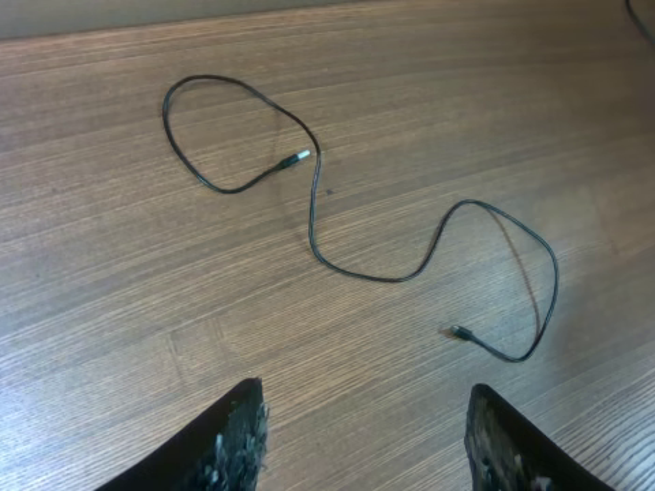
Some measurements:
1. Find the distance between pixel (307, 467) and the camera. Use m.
About 0.354 m.
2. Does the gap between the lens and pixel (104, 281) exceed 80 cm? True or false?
False
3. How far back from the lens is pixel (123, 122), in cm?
Approximately 40.2 cm.
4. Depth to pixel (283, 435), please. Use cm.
I'd say 35.7 cm.
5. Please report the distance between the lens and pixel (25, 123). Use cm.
Depth: 38.4 cm.
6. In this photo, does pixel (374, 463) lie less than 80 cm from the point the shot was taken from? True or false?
True
